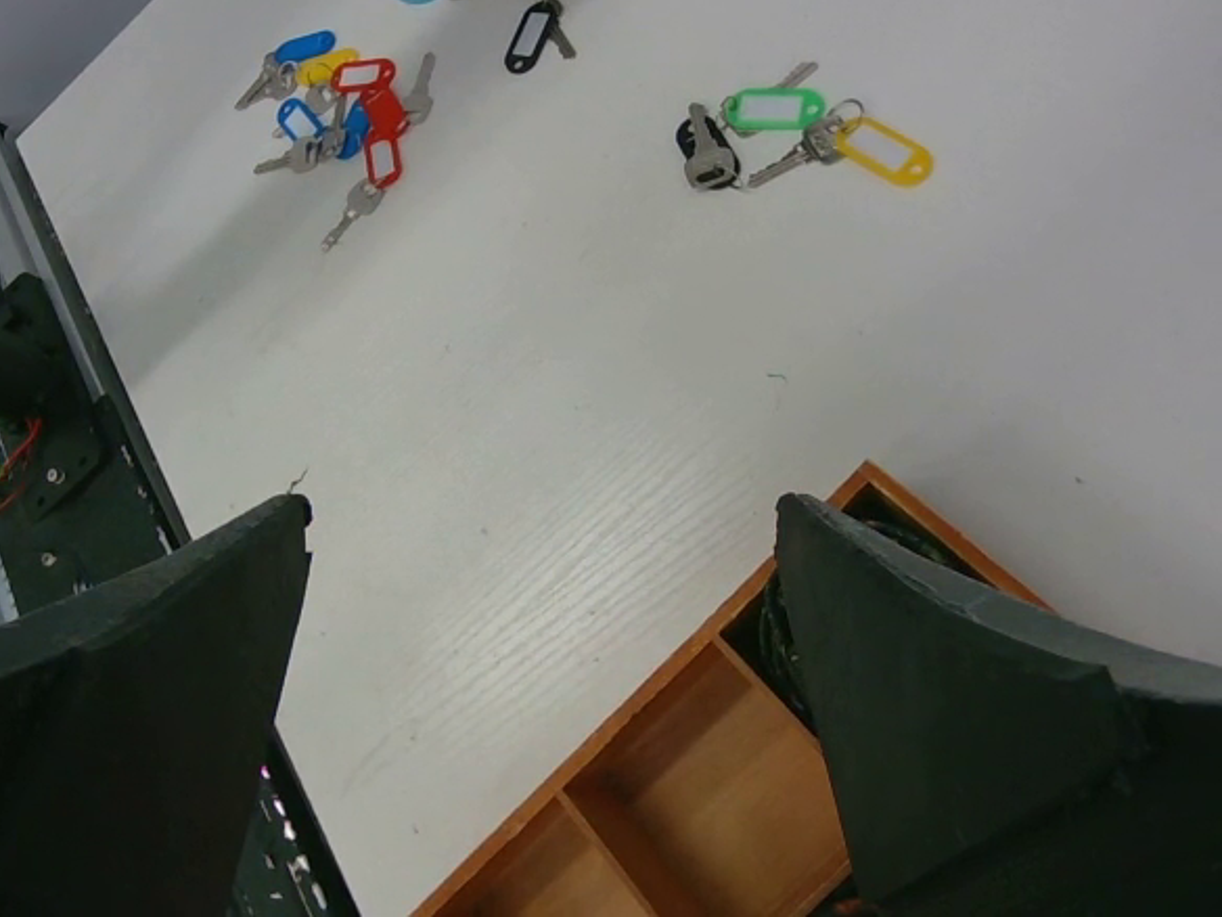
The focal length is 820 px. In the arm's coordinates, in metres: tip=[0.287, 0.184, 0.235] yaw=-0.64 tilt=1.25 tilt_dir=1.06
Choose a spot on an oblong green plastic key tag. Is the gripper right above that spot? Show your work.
Oblong green plastic key tag: pixel (773, 109)
Going straight down, the gripper lands at: (719, 610)
Error right in the image ≈ 0.037 m
Error up in the image ≈ 0.250 m
Image right, in the arm's axes = (cos(yaw), sin(yaw)) = (cos(-0.64), sin(-0.64)) = (0.802, -0.597)
Image up, in the arm's axes = (-sin(yaw), cos(yaw)) = (0.597, 0.802)
Move = error right × image right + error up × image up = 0.037 × (0.802, -0.597) + 0.250 × (0.597, 0.802) = (0.179, 0.178) m
Target = tip + move = (0.287, 0.184) + (0.179, 0.178) = (0.466, 0.362) m
Distance to move = √(0.179² + 0.178²) = 0.252 m
Lined up (within 0.02 m)? 0.252 ≥ 0.02, so no
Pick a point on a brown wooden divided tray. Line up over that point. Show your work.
Brown wooden divided tray: pixel (689, 811)
Going straight down, the gripper lands at: (719, 610)
Error right in the image ≈ -0.025 m
Error up in the image ≈ -0.076 m
Image right, in the arm's axes = (cos(yaw), sin(yaw)) = (cos(-0.64), sin(-0.64)) = (0.802, -0.597)
Image up, in the arm's axes = (-sin(yaw), cos(yaw)) = (0.597, 0.802)
Move = error right × image right + error up × image up = -0.025 × (0.802, -0.597) + (-0.076) × (0.597, 0.802) = (-0.065, -0.046) m
Target = tip + move = (0.287, 0.184) + (-0.065, -0.046) = (0.222, 0.138) m
Distance to move = √((-0.065)² + (-0.046)²) = 0.080 m
Lined up already (within 0.02 m)? 0.080 ≥ 0.02, so no
